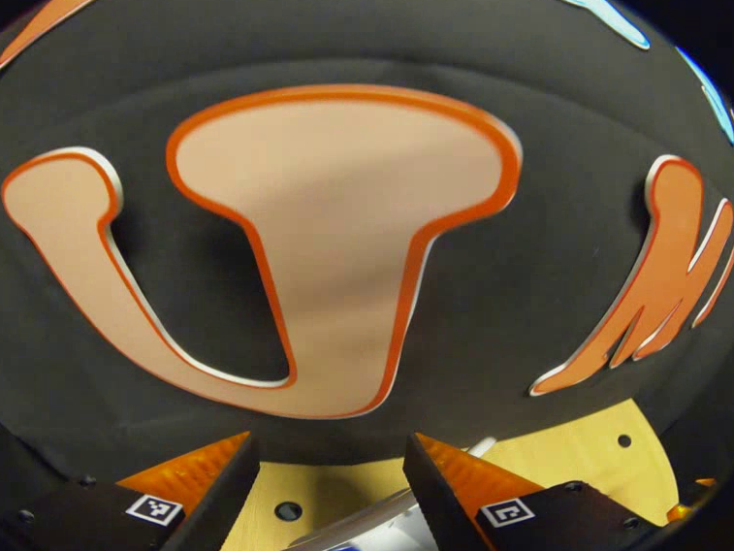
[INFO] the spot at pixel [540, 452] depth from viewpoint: 489 mm
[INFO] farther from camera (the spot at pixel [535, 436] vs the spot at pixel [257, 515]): the spot at pixel [535, 436]
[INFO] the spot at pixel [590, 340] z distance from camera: 247 mm
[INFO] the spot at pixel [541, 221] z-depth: 169 mm
